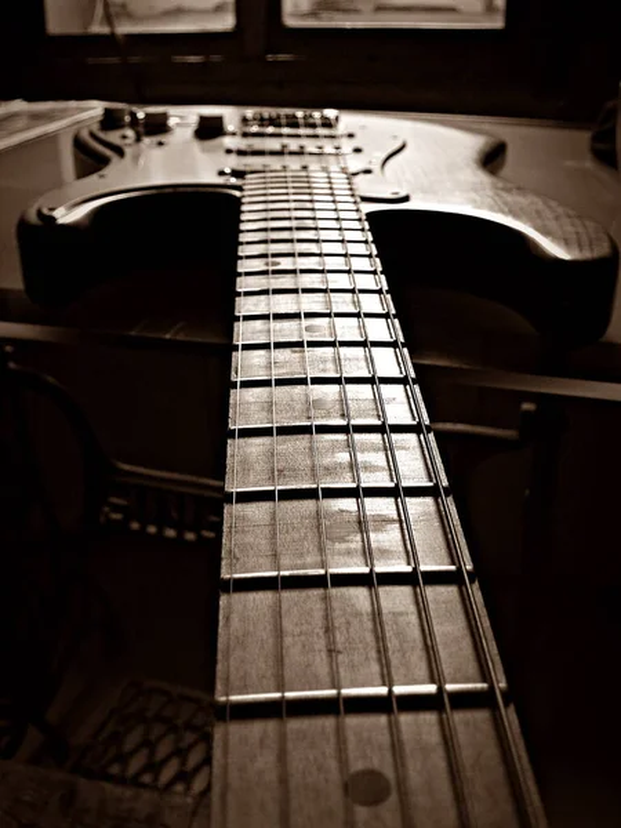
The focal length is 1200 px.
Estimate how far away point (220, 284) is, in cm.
73.3
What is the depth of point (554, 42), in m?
1.112
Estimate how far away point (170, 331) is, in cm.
66.0
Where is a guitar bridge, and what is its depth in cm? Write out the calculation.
Pixel: (290, 123)
Endpoints: (242, 123), (337, 123)
Apparent size = 337 - 242 = 95 px
Real size ≈ 7.3 cm
Distance = focal length * real size / apparent size = 1200 * 7.3 / 95 = 92.2 cm
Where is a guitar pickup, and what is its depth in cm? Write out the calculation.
Pixel: (290, 151)
Endpoints: (228, 151), (351, 151)
Apparent size = 351 - 228 = 123 px
Real size ≈ 8.7 cm
Distance = focal length * real size / apparent size = 1200 * 8.7 / 123 = 84.9 cm
